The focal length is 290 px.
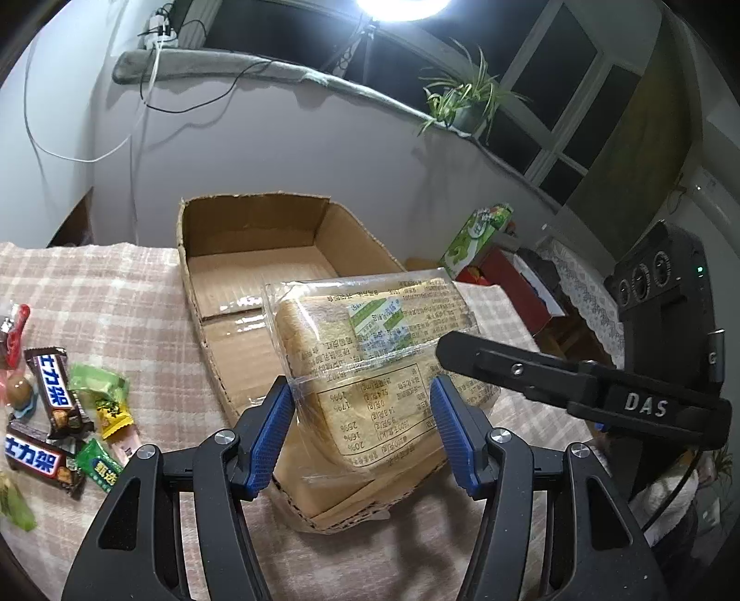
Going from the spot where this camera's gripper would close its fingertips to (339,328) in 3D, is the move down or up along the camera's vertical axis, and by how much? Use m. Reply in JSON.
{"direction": "up", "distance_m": 0.026}

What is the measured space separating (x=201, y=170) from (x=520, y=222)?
110.0 centimetres

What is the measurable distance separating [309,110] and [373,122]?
0.155m

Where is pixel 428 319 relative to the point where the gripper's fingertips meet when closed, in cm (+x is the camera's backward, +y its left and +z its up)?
(-1.5, -3.3, 2.8)

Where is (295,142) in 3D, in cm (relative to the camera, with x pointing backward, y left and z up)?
(-54.8, 15.6, 37.0)

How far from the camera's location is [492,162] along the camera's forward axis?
0.738 metres

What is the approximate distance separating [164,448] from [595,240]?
1583mm

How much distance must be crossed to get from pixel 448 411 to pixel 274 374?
14.4 cm

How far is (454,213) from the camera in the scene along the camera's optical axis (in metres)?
0.865

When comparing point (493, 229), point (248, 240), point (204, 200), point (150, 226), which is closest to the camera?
point (204, 200)

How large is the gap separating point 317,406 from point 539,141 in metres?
2.265

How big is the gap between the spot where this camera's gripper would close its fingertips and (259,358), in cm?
10.7

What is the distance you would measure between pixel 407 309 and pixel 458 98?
26.57 inches

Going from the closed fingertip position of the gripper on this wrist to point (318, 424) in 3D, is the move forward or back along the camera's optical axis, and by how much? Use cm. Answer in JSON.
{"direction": "back", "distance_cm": 2.8}

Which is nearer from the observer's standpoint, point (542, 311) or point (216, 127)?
point (216, 127)

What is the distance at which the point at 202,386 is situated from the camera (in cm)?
17.1

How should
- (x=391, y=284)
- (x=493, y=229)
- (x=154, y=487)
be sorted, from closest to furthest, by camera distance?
1. (x=154, y=487)
2. (x=391, y=284)
3. (x=493, y=229)

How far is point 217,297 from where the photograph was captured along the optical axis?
21.8 cm

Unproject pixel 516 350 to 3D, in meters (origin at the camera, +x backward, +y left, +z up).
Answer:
(-0.111, -0.066, -0.019)

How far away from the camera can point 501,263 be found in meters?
0.842

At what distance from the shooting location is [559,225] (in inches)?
39.62

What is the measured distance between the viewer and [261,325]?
0.222 metres

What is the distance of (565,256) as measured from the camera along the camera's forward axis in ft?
3.386

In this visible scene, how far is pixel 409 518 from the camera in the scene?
15.9 cm

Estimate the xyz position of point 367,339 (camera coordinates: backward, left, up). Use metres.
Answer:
(-0.124, -0.001, -0.014)

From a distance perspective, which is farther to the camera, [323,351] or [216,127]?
[216,127]

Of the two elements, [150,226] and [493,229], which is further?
[493,229]
